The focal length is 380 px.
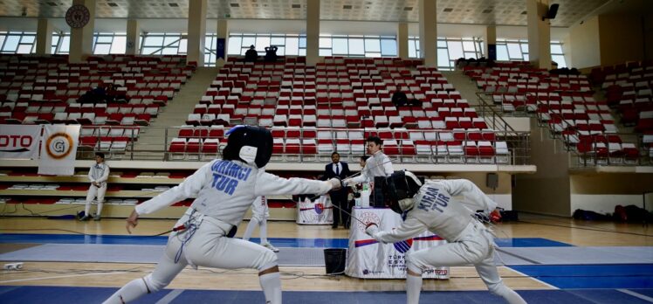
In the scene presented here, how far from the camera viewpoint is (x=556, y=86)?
17016mm

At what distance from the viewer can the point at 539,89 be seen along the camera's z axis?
16453 mm

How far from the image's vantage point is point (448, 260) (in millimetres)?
2898

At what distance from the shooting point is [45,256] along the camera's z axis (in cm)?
546

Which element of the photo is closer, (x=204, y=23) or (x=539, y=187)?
(x=539, y=187)

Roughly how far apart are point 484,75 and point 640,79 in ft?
20.7

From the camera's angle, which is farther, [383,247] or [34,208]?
[34,208]

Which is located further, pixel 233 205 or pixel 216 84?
pixel 216 84

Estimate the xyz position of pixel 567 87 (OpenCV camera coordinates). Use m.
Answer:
(10.61, -2.83, 16.97)

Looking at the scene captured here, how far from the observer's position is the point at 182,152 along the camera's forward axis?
10773mm

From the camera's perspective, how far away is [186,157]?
1096 centimetres

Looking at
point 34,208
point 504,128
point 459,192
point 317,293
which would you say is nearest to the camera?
point 459,192

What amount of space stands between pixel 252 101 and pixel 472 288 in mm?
11981

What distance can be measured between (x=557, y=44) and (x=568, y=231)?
23.1 m

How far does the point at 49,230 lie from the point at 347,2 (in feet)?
61.1

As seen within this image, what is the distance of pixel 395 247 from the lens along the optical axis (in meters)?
4.30

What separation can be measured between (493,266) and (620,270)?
330cm

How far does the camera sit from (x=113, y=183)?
36.5ft

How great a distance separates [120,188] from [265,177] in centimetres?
1021

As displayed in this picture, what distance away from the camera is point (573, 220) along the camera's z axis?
11383 millimetres

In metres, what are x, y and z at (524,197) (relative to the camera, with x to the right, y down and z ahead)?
(7.76, 1.80, 15.09)

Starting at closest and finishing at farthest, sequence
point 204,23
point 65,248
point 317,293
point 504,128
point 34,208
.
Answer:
1. point 317,293
2. point 65,248
3. point 34,208
4. point 504,128
5. point 204,23

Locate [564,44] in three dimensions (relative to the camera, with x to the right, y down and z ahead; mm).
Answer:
(16722, -7517, 27047)
